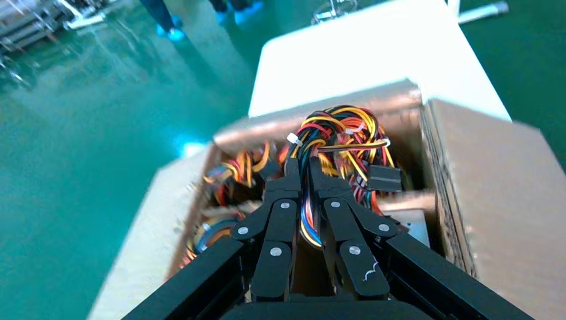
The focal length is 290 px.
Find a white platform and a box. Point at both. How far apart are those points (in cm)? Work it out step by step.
White platform: at (398, 41), depth ~ 80.2 cm
Box: at (488, 195), depth ~ 22.3 cm
Difference across the image ~ 39.6 cm
Depth difference = 80.2 - 22.3 = 57.9 cm
Total distance = sqrt(difference across the image**2 + depth difference**2) = sqrt(39.6**2 + 57.9**2) = 70.1 cm
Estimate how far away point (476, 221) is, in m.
0.206
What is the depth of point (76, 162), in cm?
227.0
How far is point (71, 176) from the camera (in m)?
2.166
